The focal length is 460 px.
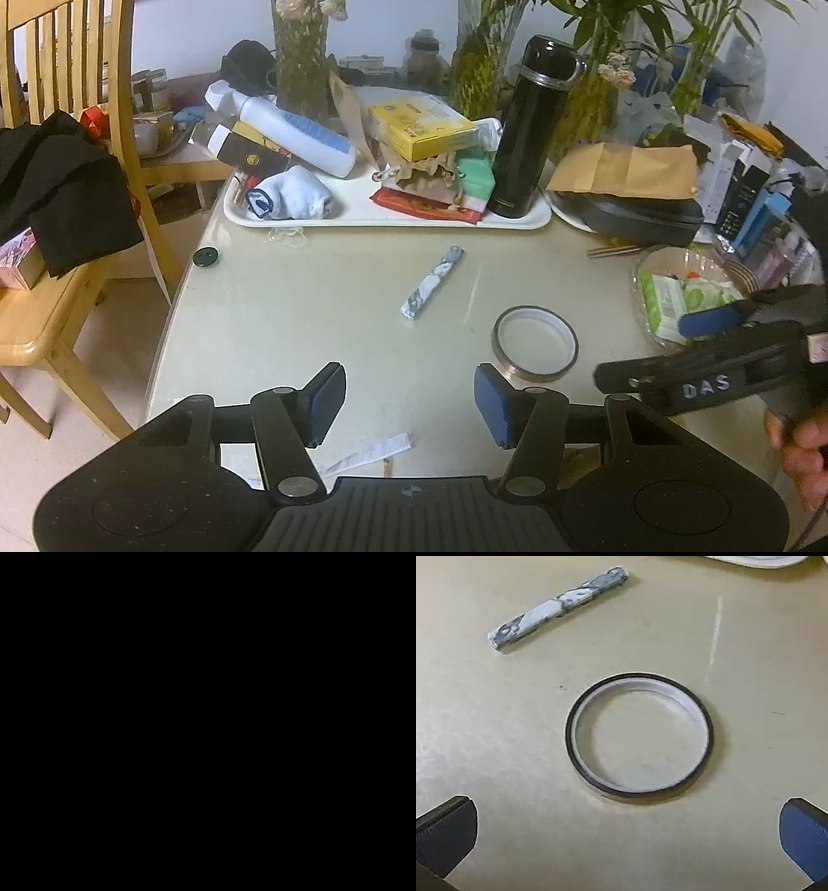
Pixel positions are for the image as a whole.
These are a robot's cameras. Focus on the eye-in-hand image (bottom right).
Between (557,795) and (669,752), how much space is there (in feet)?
0.234

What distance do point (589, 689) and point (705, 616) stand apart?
0.106 meters

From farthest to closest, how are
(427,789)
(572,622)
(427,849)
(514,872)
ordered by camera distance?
(572,622), (427,789), (514,872), (427,849)

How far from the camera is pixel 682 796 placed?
0.268 m

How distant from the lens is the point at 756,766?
0.275 metres

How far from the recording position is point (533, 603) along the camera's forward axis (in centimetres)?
34.3

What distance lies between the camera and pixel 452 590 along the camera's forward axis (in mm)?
354

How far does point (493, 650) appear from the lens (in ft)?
1.059

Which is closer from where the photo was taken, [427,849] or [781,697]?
[427,849]

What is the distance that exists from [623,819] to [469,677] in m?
0.146

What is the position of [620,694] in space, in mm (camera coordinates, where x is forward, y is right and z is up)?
(302, -1, 19)

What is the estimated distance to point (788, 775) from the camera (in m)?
0.271

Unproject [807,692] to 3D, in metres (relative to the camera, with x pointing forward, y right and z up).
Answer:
(0.298, 0.126, 0.020)

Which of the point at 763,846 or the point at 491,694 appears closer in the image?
the point at 763,846

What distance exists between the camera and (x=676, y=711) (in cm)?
29.5

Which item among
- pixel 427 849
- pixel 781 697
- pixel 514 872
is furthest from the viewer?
pixel 781 697

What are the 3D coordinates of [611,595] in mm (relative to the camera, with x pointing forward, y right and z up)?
(343, -8, 96)

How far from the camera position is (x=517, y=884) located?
0.806 ft

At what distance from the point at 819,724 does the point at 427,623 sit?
0.976 ft

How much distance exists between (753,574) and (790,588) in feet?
0.105

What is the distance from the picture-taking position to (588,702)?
295 mm

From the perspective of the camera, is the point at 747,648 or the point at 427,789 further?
the point at 747,648

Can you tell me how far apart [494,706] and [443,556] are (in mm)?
173
